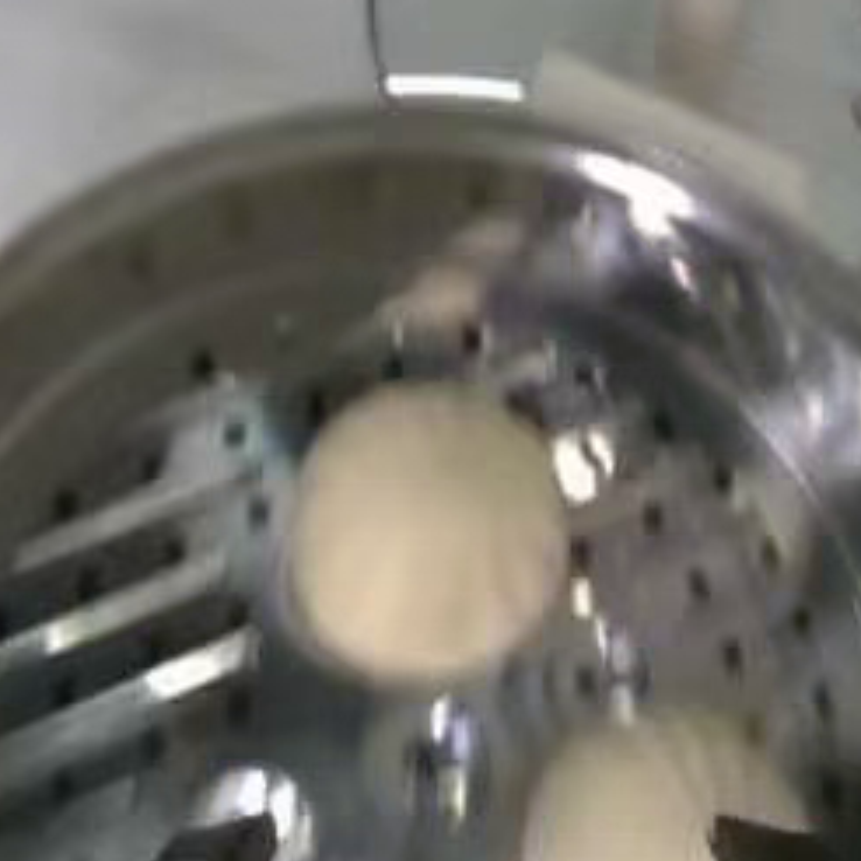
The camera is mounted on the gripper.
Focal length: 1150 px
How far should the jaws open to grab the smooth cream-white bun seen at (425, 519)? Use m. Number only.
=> 0.070
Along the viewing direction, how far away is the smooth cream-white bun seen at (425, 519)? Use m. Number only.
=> 0.280
